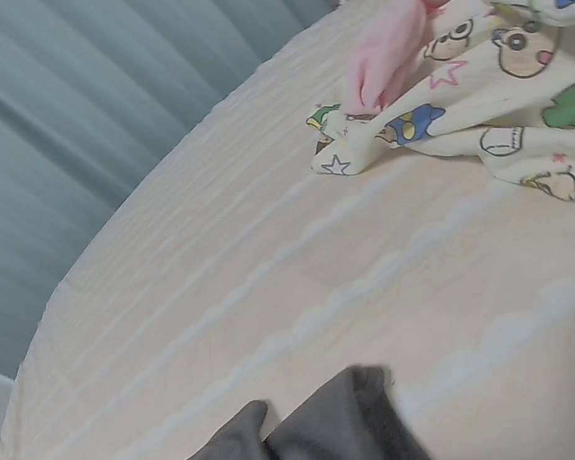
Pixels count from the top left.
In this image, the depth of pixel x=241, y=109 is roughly 75 centimetres.
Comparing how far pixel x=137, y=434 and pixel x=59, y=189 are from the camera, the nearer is pixel x=137, y=434.
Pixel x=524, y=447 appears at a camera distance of 8 centimetres.
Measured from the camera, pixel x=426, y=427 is 11 centimetres away.
